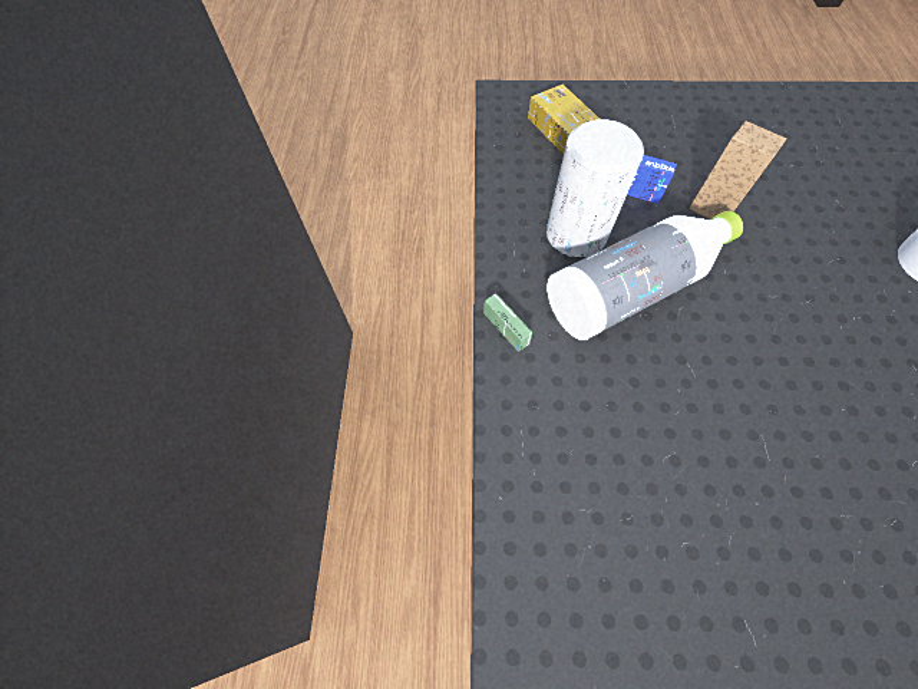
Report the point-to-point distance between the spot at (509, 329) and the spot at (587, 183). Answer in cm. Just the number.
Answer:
14.5
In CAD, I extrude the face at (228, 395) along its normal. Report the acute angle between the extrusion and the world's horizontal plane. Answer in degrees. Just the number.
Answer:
0
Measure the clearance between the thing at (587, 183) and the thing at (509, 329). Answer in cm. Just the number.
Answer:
9.7
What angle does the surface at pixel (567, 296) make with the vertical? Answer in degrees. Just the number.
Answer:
0
